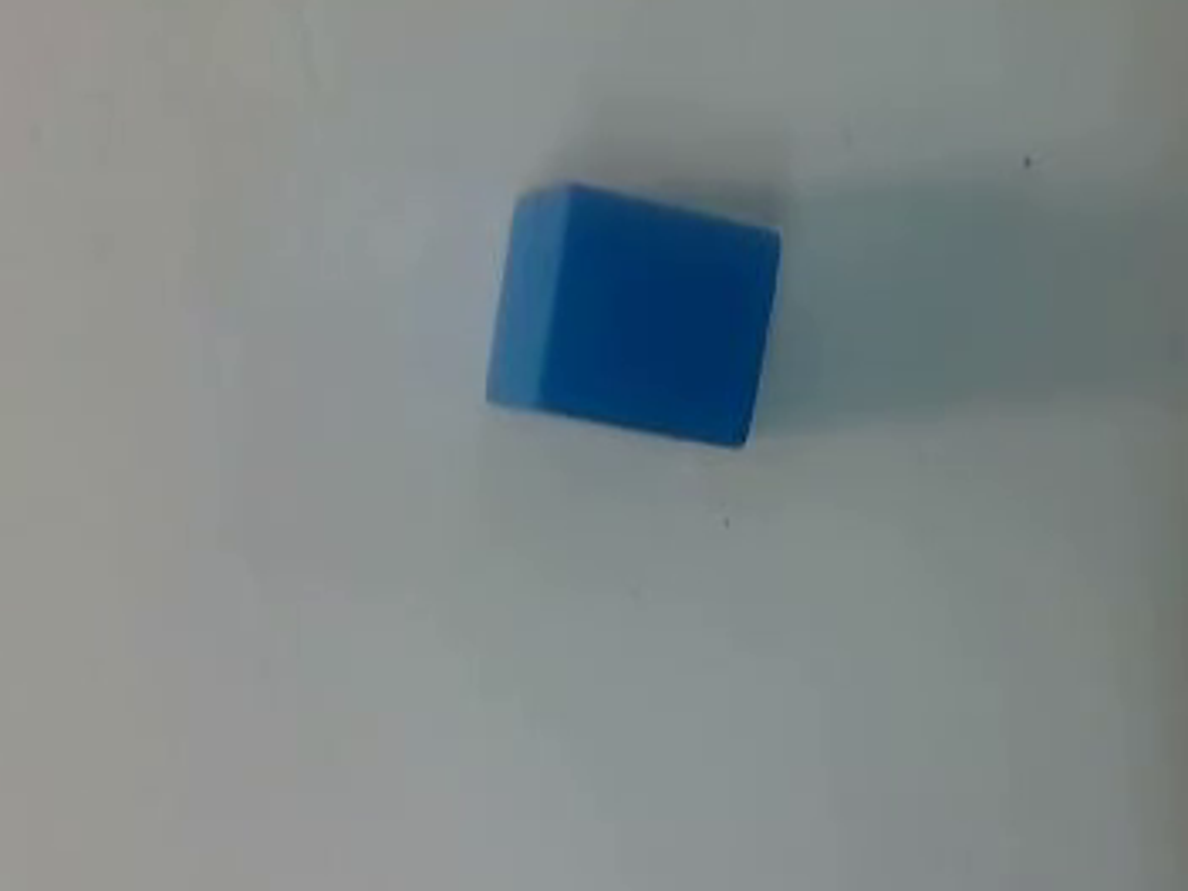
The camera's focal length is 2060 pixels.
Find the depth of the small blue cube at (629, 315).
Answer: 26.3 cm
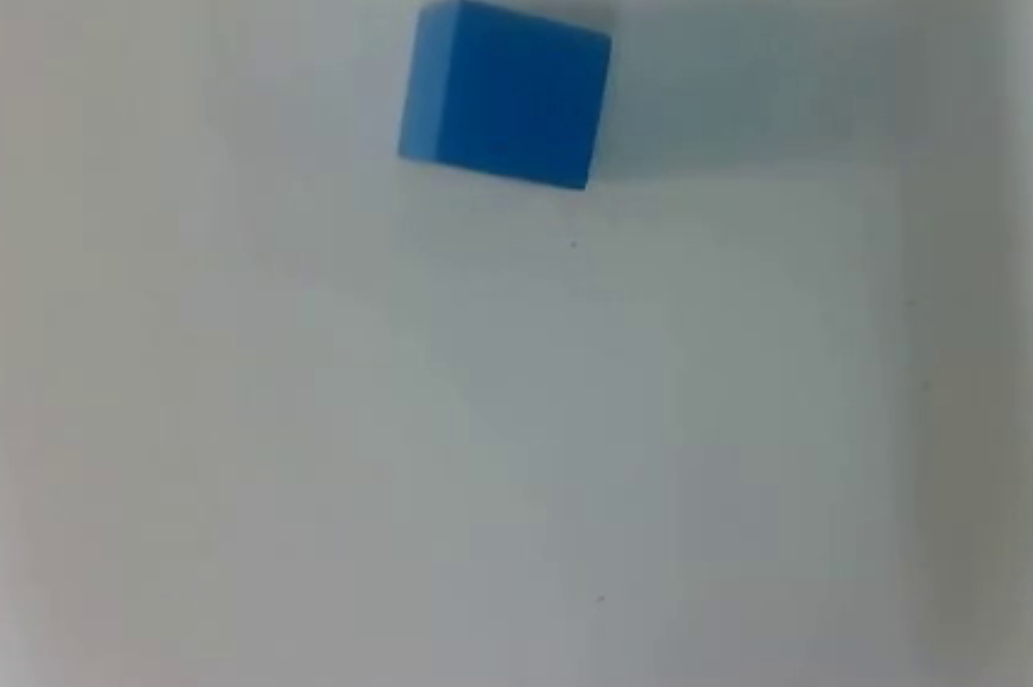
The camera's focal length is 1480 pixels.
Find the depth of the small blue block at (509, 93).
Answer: 26.2 cm
